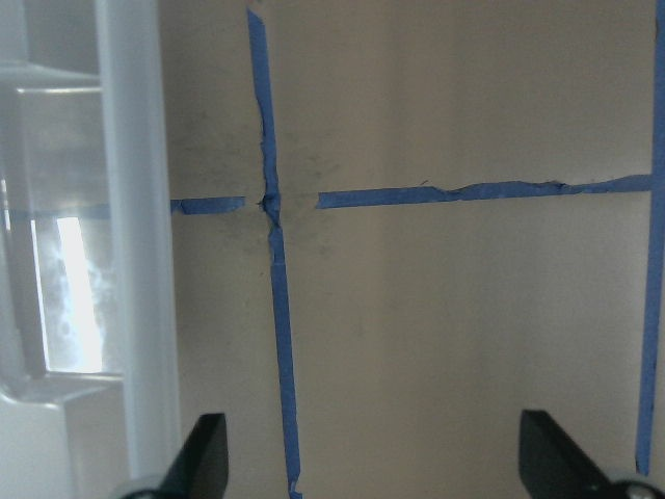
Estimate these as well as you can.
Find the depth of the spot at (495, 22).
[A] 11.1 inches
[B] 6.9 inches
[A] 11.1 inches
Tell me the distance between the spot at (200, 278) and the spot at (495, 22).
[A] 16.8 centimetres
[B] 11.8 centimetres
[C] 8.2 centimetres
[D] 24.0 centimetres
[D] 24.0 centimetres
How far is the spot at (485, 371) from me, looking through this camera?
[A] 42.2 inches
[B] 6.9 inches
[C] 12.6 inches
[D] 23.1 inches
[C] 12.6 inches
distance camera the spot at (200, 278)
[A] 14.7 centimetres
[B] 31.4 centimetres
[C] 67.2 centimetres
[B] 31.4 centimetres
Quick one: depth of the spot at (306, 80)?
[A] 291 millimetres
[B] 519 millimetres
[A] 291 millimetres
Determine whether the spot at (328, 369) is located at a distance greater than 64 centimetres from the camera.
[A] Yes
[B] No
[B] No
